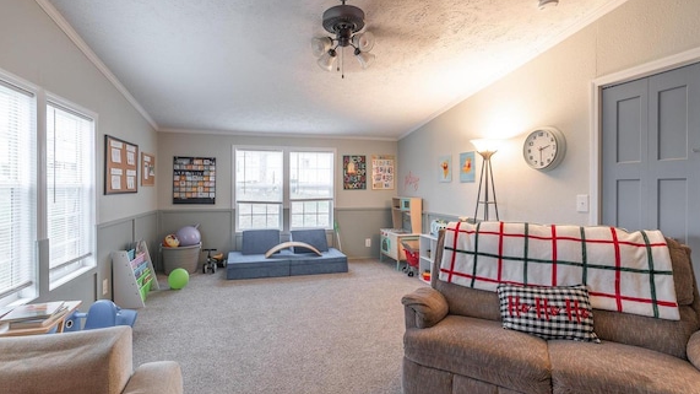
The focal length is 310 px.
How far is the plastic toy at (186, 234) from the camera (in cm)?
479.7
